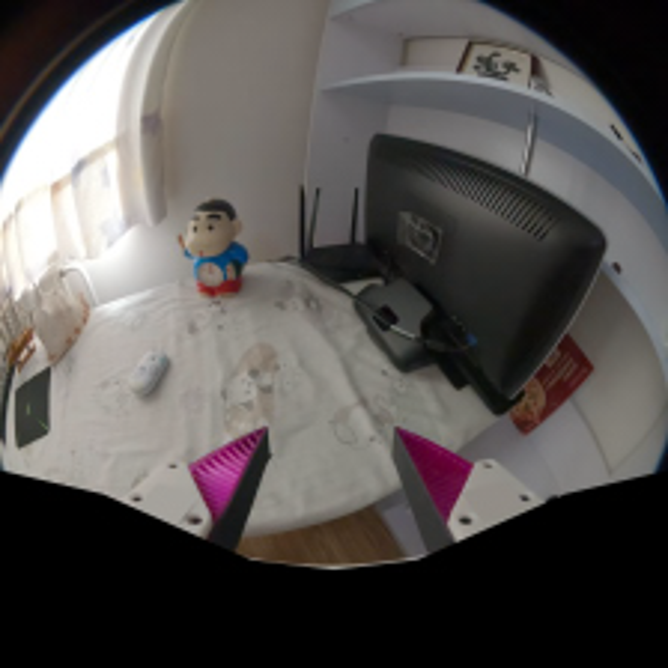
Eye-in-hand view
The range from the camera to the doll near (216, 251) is 18.8 inches.
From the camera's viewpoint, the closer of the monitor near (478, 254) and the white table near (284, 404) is the monitor.
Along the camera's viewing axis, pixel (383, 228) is 20.4 inches out.
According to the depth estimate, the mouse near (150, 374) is 14.7 inches from the camera.
